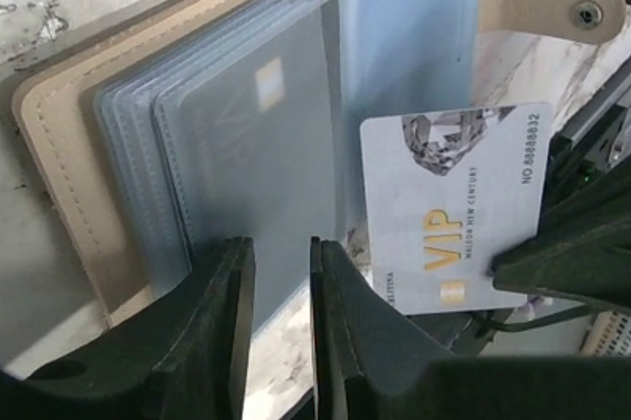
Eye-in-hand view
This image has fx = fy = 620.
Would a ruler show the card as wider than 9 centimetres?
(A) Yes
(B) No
(B)
